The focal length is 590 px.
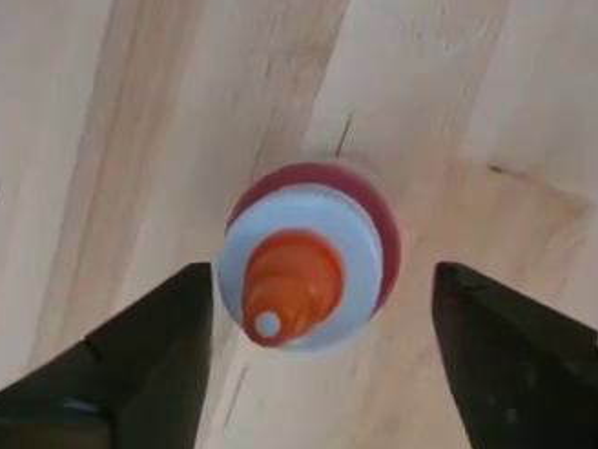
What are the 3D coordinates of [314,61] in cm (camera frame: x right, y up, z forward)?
(0.5, 5.1, 18.4)

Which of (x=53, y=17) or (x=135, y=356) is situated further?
(x=53, y=17)

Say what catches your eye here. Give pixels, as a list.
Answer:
- orange food coloring bottle (310,274)

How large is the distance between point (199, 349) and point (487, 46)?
0.133 meters

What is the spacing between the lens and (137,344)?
7.4 cm

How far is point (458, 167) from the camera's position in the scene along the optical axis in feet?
0.600

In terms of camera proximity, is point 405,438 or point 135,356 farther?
point 405,438

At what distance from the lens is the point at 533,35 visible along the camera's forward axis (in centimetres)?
17.5

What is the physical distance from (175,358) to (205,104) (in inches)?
5.02

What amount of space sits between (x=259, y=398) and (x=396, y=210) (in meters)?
0.077

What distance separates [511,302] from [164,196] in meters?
0.132

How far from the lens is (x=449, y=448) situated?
0.195m

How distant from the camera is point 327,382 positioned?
0.198 meters

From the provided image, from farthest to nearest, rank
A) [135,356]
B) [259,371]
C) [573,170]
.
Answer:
[259,371]
[573,170]
[135,356]

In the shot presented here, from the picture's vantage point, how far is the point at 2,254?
0.680ft

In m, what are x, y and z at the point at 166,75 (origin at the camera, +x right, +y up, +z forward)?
(-0.043, 0.049, 0.191)

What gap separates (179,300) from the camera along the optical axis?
0.290 feet

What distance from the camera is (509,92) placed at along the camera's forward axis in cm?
17.8
